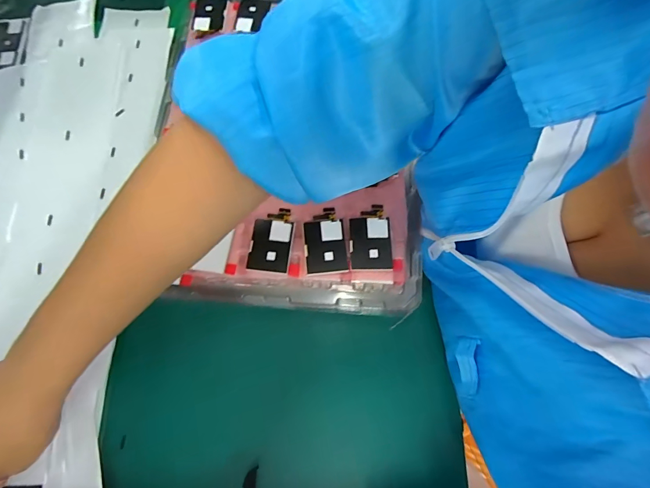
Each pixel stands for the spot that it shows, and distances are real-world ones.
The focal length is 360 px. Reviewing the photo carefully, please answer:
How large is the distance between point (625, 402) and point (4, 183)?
0.506 meters

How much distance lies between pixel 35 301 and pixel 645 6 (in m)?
0.434

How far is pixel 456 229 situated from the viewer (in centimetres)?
23.7

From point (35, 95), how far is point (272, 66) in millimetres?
365

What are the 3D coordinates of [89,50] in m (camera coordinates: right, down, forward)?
(-0.267, -0.219, 0.409)

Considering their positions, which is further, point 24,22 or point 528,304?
point 24,22

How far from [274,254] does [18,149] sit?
29.7 centimetres

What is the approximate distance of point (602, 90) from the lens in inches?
5.44

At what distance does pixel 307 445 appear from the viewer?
318 mm

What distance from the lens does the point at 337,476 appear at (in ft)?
0.977

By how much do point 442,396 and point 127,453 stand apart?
271 millimetres

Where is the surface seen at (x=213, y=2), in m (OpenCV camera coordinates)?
(-0.123, -0.266, 0.397)

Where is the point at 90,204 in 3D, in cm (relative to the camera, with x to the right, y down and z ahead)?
(-22.9, -3.8, 35.2)

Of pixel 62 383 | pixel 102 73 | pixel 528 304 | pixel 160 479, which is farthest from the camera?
pixel 102 73

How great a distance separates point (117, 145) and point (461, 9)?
1.151ft

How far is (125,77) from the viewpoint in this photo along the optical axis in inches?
15.85

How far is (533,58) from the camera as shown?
0.153 meters

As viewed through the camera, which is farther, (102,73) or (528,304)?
(102,73)

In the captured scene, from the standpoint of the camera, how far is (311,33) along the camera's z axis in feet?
0.538

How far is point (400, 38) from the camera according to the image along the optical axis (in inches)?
6.27

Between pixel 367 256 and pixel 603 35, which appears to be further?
pixel 367 256

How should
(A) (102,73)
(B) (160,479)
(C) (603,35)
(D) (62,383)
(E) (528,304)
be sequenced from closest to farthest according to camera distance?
(C) (603,35)
(E) (528,304)
(D) (62,383)
(B) (160,479)
(A) (102,73)

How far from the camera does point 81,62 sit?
0.403 meters
